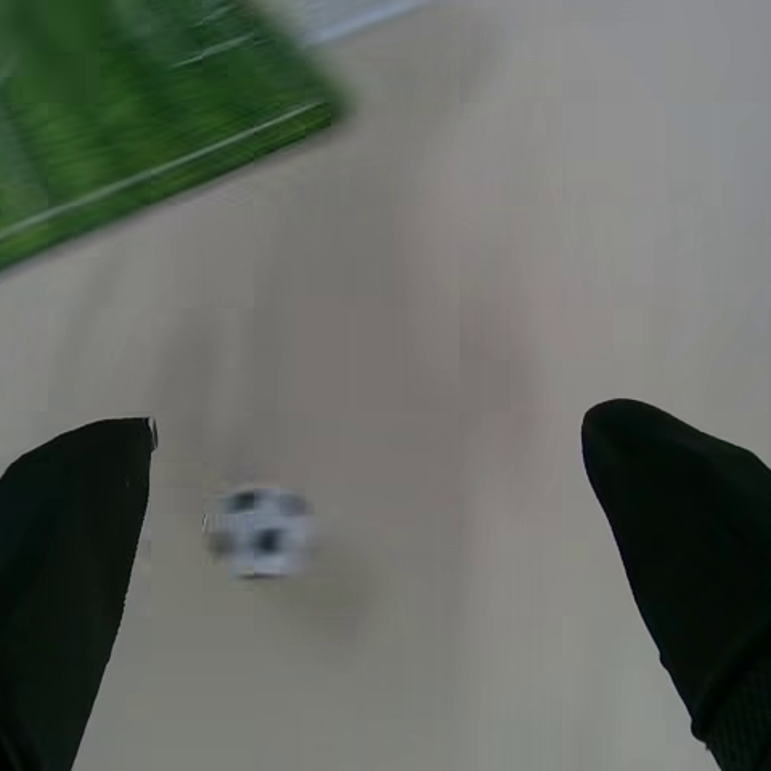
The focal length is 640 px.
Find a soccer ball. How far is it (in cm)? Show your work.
Position in the image: (262, 526)
Edges: (206, 532), (312, 532)
Size in pixels = 312 - 206 = 106 px
True size ~ 2.4 cm
Depth = focal length * true size / size in pixels = 640 * 2.4 / 106 = 14.5 cm
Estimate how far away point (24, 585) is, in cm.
6.1
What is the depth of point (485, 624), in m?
0.139
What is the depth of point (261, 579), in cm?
13.7
